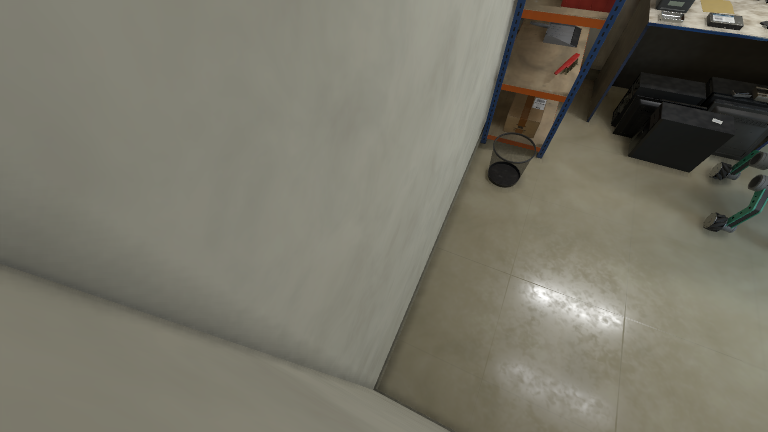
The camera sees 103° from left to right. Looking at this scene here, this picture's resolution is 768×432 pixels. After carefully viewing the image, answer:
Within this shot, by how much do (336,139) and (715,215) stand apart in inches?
97.01

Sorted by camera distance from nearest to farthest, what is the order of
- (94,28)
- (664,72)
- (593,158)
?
(94,28) → (593,158) → (664,72)

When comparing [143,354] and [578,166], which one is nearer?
[143,354]

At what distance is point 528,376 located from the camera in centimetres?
153.8

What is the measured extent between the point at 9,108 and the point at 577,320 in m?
2.033

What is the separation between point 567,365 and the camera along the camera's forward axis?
1550 millimetres

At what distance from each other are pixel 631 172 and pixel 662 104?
17.51 inches

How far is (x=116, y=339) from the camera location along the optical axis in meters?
0.119

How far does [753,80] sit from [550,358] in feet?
8.204

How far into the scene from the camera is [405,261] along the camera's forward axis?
3.691 feet

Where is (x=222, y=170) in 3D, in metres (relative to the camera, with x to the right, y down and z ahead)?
(-0.123, -0.035, 0.235)

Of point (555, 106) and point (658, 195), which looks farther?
point (555, 106)

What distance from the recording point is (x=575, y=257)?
1837 mm

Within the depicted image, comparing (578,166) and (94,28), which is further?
(578,166)

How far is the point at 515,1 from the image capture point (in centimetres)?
157.8

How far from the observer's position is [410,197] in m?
0.855

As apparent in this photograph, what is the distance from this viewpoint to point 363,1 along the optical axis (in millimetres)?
333

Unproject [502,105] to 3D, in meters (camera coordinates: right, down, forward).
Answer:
(0.930, -0.868, 2.416)

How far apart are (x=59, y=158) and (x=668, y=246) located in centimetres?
250.5

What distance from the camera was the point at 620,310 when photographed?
1.665 m

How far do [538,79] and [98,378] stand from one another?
227.2 cm

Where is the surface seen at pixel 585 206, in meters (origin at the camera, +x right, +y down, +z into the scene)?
(1.316, -0.062, 2.010)

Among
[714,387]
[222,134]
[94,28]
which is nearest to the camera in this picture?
[94,28]
